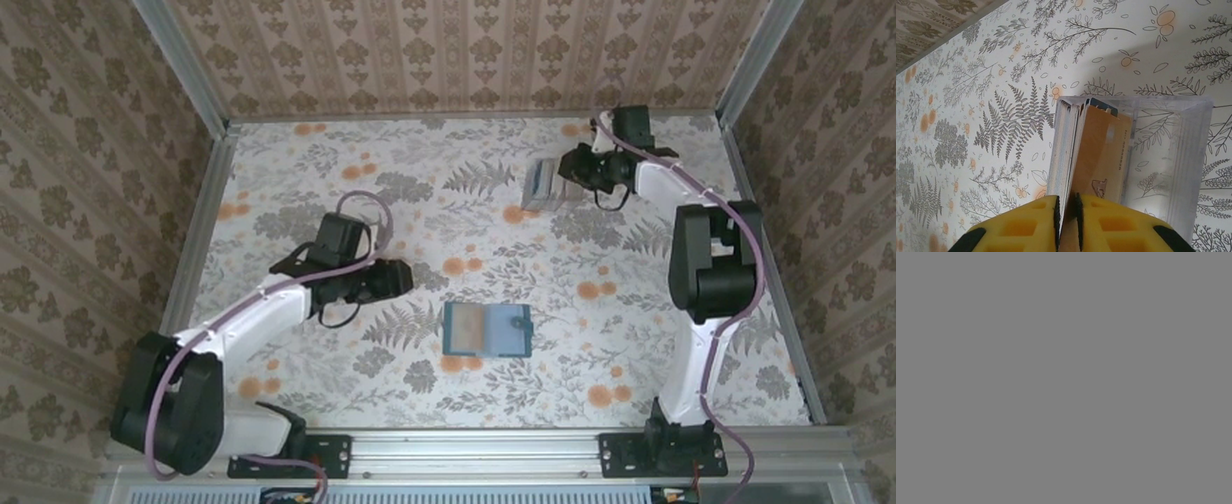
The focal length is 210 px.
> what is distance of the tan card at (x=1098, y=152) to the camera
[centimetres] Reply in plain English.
The camera is separated from the tan card at (x=1098, y=152) by 9.6 centimeters.
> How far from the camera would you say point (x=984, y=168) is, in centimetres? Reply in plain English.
Seen from the camera, point (x=984, y=168) lies at a depth of 28.7 centimeters.
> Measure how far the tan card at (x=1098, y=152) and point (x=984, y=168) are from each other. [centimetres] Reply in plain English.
The tan card at (x=1098, y=152) and point (x=984, y=168) sit about 23.5 centimeters from each other.
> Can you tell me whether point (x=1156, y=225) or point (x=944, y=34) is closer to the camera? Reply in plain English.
Between point (x=1156, y=225) and point (x=944, y=34), the one that comes first in depth is point (x=1156, y=225).
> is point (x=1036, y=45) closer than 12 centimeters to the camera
No
